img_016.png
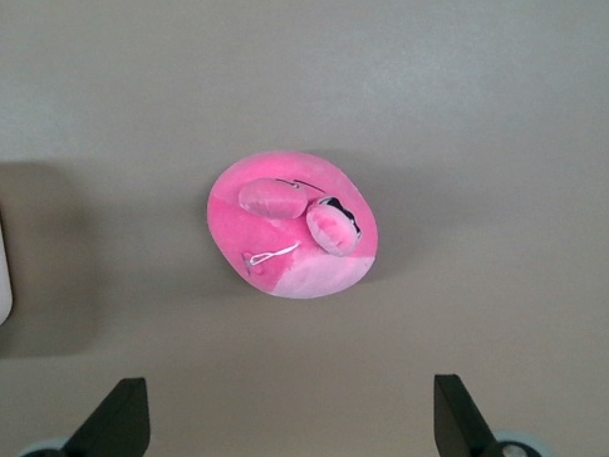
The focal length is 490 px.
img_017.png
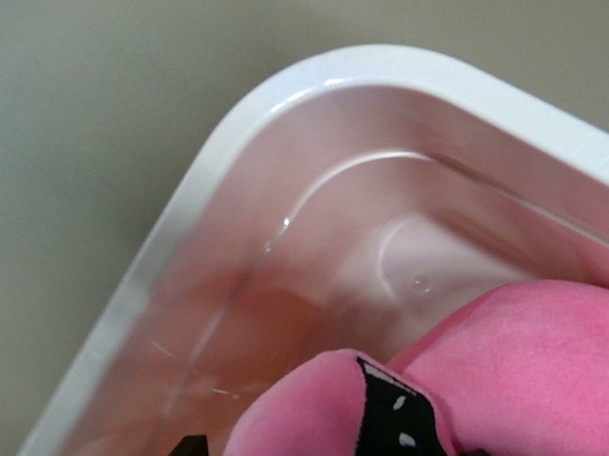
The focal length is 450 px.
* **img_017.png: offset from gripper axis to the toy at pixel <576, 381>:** 8 centimetres to the right and 3 centimetres up
